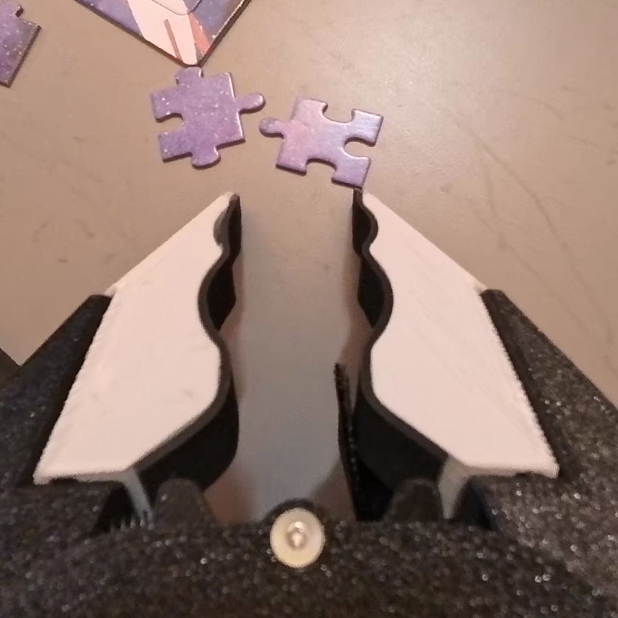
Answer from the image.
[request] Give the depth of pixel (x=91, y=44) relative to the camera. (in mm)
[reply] 162 millimetres.
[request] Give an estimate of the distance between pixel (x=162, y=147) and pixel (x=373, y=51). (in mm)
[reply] 83 millimetres.
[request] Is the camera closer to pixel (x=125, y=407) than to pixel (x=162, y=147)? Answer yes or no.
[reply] Yes.
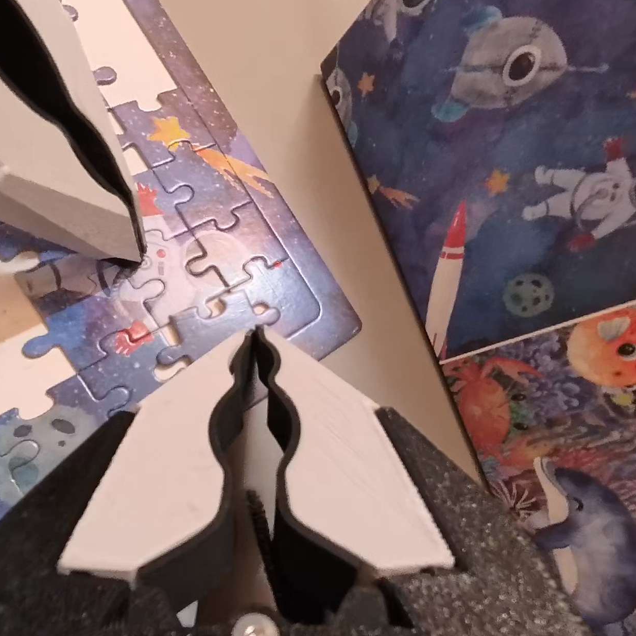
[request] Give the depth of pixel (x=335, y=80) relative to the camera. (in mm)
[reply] 210 millimetres.
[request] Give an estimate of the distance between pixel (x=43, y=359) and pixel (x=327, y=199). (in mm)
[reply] 135 millimetres.
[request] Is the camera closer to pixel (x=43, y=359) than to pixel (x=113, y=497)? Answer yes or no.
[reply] No.
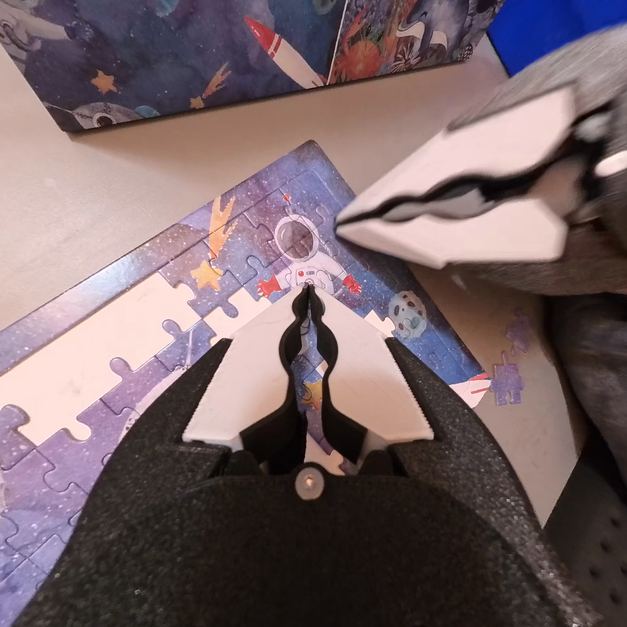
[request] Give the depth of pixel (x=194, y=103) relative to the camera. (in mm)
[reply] 139 millimetres.
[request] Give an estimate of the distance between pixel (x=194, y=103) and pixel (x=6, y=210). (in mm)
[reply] 99 millimetres.
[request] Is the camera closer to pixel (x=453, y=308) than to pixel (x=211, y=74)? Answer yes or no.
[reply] No.
